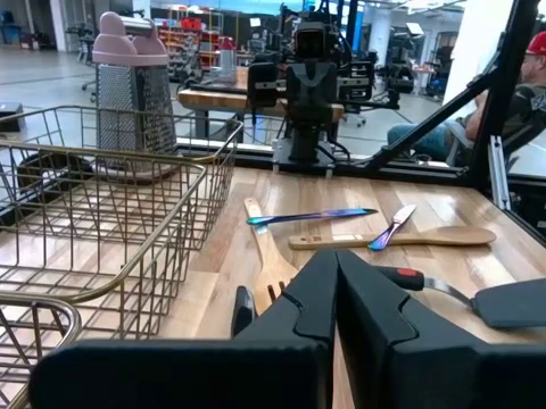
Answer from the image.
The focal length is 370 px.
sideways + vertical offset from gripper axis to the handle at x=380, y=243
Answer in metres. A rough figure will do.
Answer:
0.09 m right, 0.16 m down
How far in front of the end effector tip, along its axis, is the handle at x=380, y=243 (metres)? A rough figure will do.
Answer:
0.36 m
